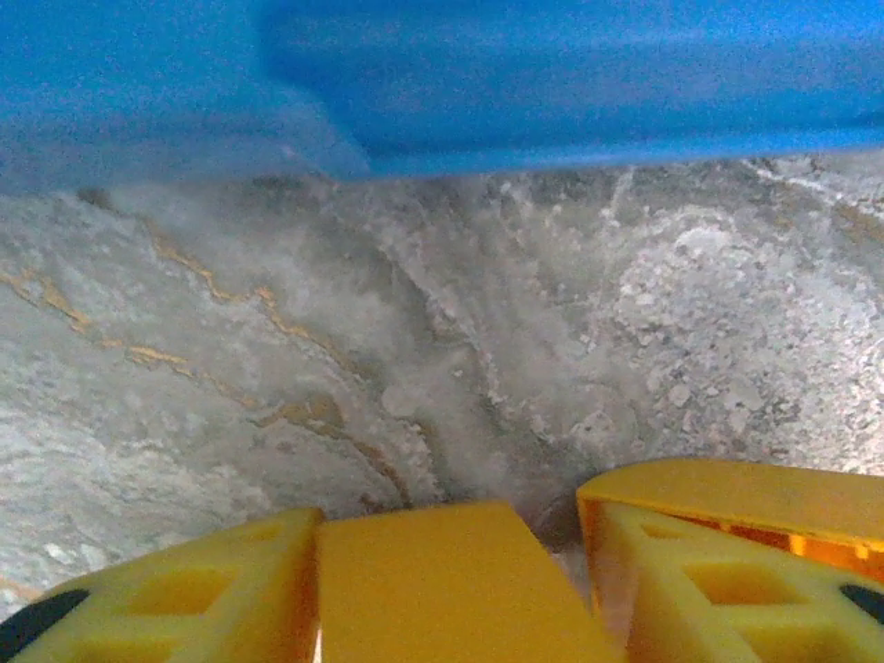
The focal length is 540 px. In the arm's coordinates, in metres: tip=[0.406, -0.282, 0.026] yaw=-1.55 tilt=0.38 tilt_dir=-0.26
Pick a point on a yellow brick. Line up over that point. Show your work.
Yellow brick: at (428, 601)
Going straight down, the gripper lands at: (456, 536)
Offset right in the picture ≈ -0.007 m
Offset up in the picture ≈ 0.003 m
Picture right, in the arm's axes = (cos(yaw), sin(yaw)) = (cos(-1.55), sin(-1.55)) = (0.021, -1.000)
Picture up, in the arm's axes = (-sin(yaw), cos(yaw)) = (1.000, 0.021)
Move = offset right × picture right + offset up × picture up = -0.007 × (0.021, -1.000) + 0.003 × (1.000, 0.021) = (0.003, 0.007) m
Target = tip + move = (0.406, -0.282) + (0.003, 0.007) = (0.409, -0.275) m
Length of the move = √(0.003² + 0.007²) = 0.008 m
Lined up already (within 0.02 m)? 0.008 < 0.02, so yes
